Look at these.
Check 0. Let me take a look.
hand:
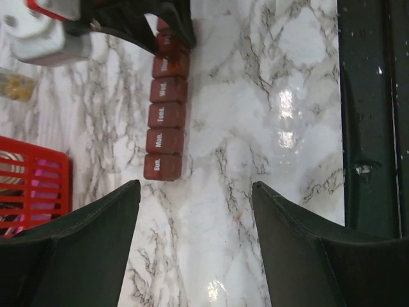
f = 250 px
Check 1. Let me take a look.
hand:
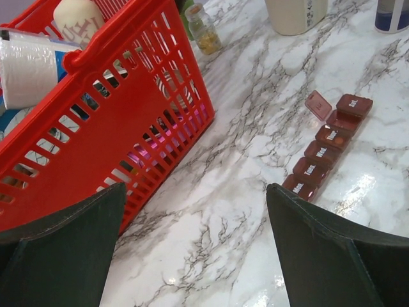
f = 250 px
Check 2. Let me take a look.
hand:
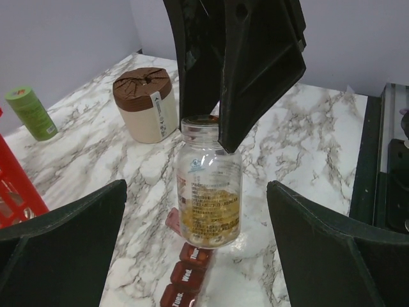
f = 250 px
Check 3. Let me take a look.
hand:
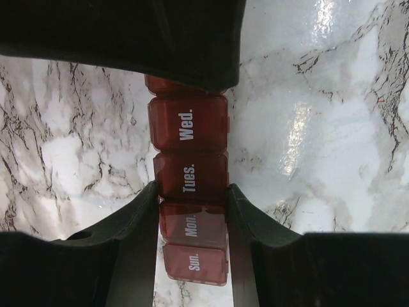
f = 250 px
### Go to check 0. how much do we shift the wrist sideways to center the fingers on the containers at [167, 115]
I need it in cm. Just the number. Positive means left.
3.5

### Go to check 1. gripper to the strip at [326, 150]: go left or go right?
right

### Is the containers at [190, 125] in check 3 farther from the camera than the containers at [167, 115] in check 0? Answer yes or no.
No

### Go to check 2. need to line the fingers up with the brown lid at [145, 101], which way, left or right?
left

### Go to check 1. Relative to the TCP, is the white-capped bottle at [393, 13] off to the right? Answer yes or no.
Yes

